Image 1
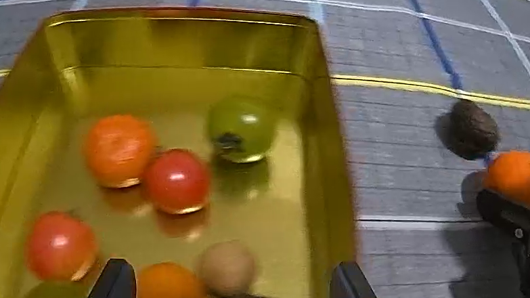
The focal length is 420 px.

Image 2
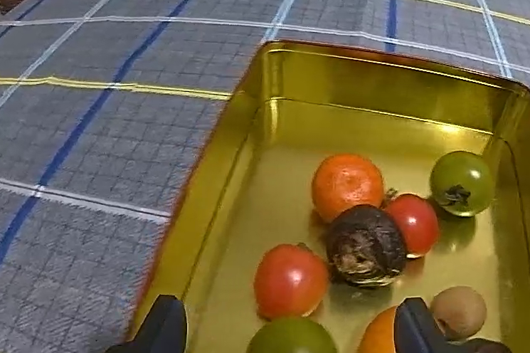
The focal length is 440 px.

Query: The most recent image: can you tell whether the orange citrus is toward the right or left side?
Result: right
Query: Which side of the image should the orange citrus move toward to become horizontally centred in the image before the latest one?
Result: right
